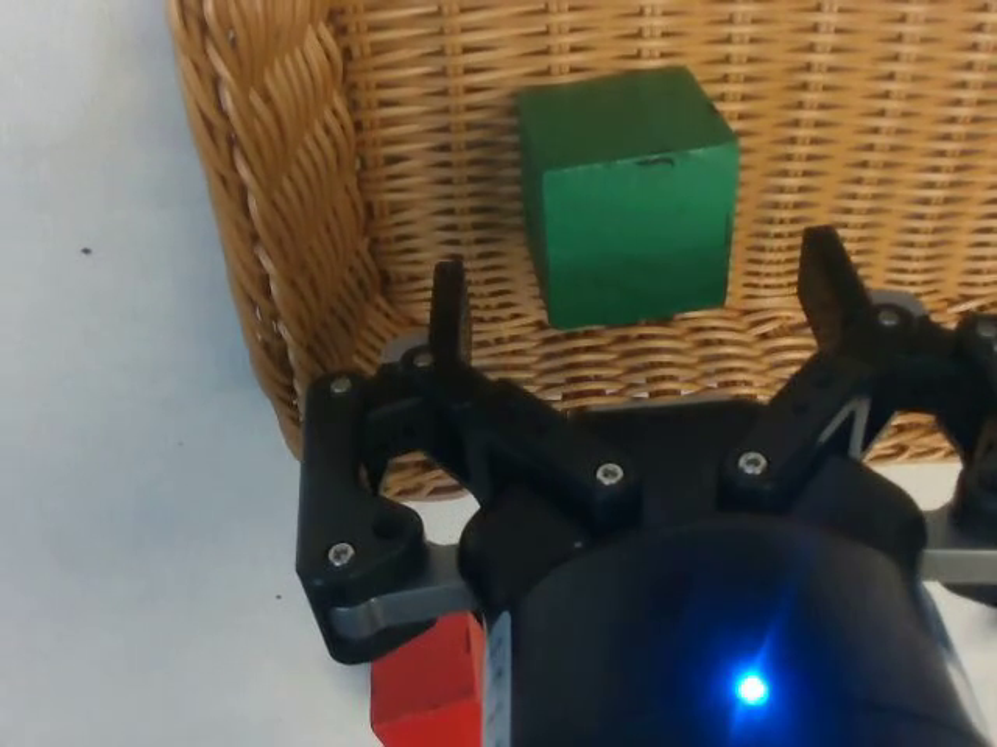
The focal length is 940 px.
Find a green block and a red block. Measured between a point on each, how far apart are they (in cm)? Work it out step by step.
Green block: at (627, 190), depth ≈ 23.4 cm
Red block: at (424, 697), depth ≈ 41.5 cm
Offset in the image plane ≈ 19.5 cm
Depth offset = 41.5 − 23.4 = 18.1 cm
Distance = √(offset in the image plane² + depth offset²) = √(19.5² + 18.1²) = 26.6 cm
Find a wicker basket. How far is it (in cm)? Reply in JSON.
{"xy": [298, 204], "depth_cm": 25.3}
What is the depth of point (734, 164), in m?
0.231
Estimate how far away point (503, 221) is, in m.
0.298
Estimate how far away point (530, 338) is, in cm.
32.4
